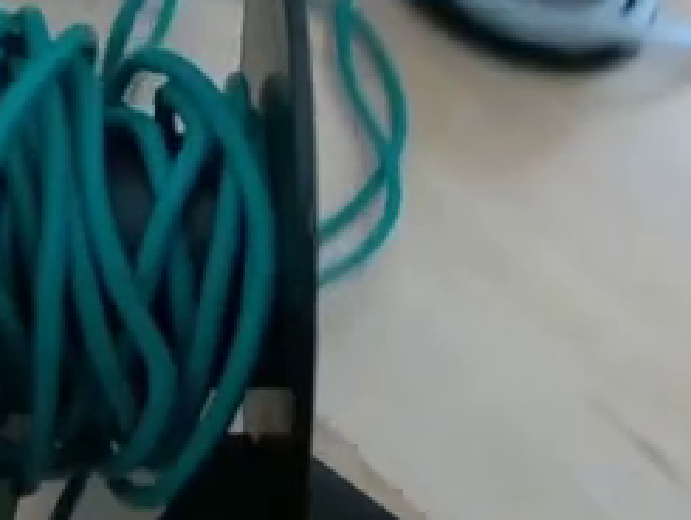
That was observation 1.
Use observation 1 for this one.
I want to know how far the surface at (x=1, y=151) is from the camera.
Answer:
0.086 m
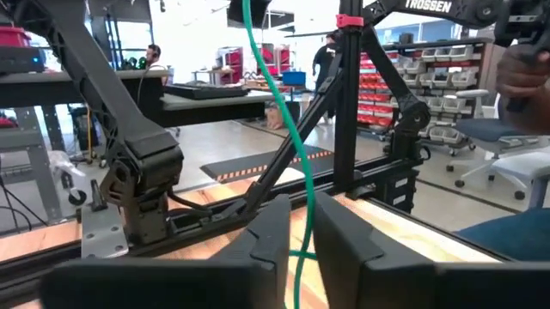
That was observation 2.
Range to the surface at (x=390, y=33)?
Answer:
3.700 m
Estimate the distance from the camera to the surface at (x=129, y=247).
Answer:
0.362 m
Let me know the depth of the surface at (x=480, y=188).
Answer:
2.260 m
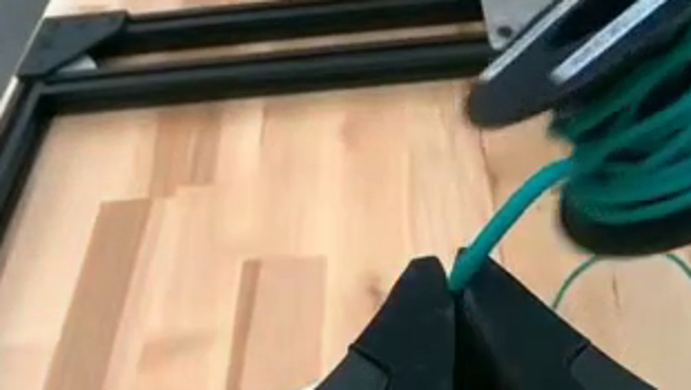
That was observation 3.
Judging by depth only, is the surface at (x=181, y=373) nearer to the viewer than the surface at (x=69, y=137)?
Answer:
Yep
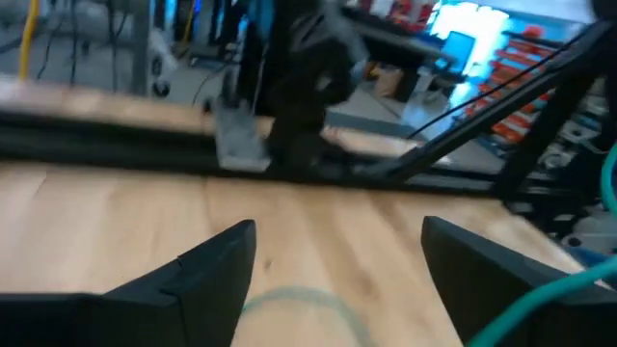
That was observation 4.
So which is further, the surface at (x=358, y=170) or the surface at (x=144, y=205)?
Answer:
The surface at (x=358, y=170)
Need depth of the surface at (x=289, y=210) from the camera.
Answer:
0.312 m
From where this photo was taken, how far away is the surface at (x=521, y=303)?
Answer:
0.064 m
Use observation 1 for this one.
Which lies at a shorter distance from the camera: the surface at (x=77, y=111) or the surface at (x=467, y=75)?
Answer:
The surface at (x=77, y=111)
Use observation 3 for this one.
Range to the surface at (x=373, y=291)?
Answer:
0.355 m
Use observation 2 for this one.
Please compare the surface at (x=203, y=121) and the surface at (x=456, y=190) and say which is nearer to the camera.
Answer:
The surface at (x=203, y=121)
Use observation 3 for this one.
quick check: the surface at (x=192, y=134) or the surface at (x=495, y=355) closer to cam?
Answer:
The surface at (x=495, y=355)
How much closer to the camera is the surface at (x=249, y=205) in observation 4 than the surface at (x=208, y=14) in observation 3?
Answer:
0.188 m
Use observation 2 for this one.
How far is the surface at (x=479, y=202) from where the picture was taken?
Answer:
2.037 m
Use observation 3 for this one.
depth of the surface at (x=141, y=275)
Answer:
0.382 m
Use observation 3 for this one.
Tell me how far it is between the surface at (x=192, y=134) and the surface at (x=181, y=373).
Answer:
0.156 m
